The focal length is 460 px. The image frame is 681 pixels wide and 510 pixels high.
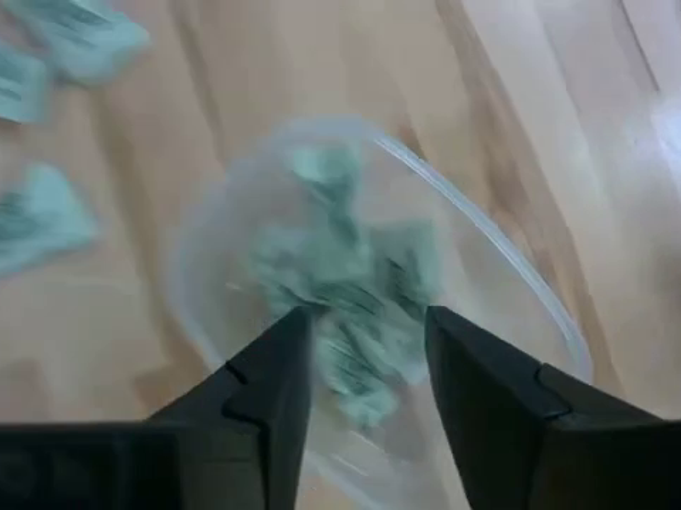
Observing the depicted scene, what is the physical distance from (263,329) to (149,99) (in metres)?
0.10

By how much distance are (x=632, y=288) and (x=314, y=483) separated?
177mm

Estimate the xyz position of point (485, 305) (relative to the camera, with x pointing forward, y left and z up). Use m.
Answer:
(0.209, -0.066, -0.023)

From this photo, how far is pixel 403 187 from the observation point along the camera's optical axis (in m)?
0.21

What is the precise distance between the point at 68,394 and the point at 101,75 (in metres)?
0.12

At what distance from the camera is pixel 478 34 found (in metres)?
0.23

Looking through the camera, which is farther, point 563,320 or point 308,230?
point 563,320

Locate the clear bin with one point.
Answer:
(368,296)

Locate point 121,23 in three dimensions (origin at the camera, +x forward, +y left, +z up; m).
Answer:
(0.186, 0.089, 0.095)

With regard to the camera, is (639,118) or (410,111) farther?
(639,118)

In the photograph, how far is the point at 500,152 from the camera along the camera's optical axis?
8.71 inches

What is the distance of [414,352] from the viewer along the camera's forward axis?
193 mm

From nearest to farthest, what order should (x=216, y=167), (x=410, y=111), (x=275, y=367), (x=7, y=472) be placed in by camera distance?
(x=7, y=472) → (x=275, y=367) → (x=216, y=167) → (x=410, y=111)

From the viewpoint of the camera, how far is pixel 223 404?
0.204ft

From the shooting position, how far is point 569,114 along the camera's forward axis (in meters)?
0.23

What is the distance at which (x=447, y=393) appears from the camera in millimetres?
94

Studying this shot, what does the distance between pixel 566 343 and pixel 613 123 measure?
0.384ft

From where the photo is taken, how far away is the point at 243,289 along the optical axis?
0.19 metres
